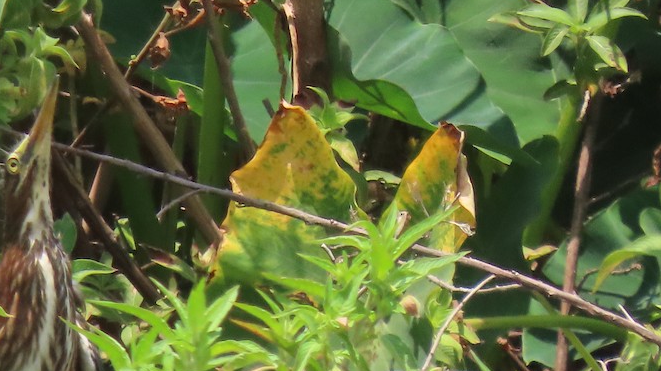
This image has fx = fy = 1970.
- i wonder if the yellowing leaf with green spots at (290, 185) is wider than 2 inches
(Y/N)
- Y.
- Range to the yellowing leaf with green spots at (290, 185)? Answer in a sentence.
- The yellowing leaf with green spots at (290, 185) has a depth from the camera of 1405 millimetres.
